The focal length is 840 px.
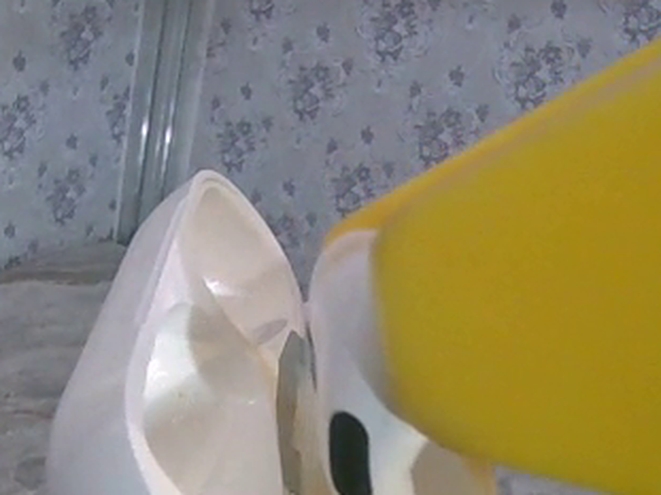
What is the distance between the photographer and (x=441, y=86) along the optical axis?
2.084 ft

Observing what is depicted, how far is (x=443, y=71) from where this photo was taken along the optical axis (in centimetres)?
63.2

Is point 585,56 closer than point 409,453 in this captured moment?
No

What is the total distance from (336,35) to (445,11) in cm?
9.1

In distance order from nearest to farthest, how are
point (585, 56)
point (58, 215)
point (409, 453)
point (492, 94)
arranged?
point (409, 453), point (585, 56), point (492, 94), point (58, 215)

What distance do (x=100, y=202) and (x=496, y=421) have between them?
73.3 cm

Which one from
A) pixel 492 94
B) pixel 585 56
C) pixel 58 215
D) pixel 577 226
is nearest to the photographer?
pixel 577 226

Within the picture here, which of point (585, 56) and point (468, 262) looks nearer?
point (468, 262)

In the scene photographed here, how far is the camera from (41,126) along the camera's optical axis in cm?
65.7

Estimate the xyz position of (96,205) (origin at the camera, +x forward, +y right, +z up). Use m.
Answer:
(0.744, -0.203, 0.035)

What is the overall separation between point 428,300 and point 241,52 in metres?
0.687

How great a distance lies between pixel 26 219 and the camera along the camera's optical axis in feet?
2.212

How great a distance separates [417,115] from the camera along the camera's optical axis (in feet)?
2.130

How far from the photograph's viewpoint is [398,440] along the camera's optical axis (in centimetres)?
6.6

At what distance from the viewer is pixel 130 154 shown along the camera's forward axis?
2.468ft

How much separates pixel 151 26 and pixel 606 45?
365mm

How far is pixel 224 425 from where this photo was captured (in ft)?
0.238

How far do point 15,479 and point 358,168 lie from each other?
1.201ft

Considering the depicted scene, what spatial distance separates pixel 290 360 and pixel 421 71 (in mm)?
572

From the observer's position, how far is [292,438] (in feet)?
0.262

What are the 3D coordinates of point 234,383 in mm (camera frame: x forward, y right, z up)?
(79, -9, -13)

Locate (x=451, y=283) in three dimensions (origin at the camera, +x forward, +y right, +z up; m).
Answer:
(0.049, 0.007, -0.002)

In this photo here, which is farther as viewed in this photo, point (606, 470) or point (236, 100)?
point (236, 100)
